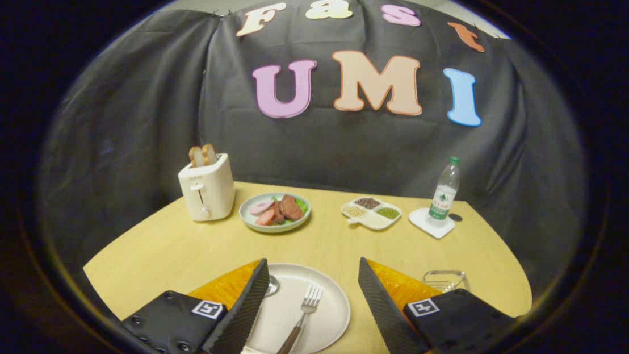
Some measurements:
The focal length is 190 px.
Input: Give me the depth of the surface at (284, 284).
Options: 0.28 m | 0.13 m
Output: 0.28 m
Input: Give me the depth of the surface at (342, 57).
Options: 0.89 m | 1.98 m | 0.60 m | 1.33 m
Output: 0.60 m
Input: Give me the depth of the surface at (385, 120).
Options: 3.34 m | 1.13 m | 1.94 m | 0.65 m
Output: 0.65 m
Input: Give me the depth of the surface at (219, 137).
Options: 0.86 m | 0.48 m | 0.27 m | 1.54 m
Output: 0.86 m
